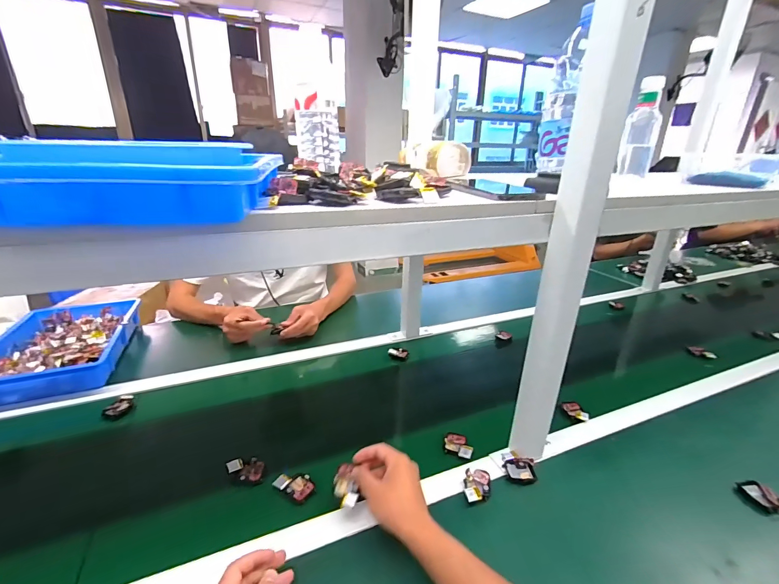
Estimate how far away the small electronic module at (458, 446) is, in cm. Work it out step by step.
Edges: (443, 439), (473, 451)
Physical size ≈ 5.6 cm
Size in the image = √((473 - 443)² + (451 - 439)²) = 32 px
Focal length ≈ 360 px
Depth = focal length × physical size / size in the image = 360 × 5.6 / 32 = 63.0 cm
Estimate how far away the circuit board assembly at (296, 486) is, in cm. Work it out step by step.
Edges: (271, 484), (315, 484)
Physical size ≈ 6.5 cm
Size in the image = 315 - 271 = 44 px
Depth = focal length × physical size / size in the image = 360 × 6.5 / 44 = 53.2 cm
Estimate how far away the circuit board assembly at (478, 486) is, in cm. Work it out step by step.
Edges: (476, 469), (476, 503)
Physical size ≈ 5.2 cm
Size in the image = 503 - 469 = 34 px
Depth = focal length × physical size / size in the image = 360 × 5.2 / 34 = 55.1 cm
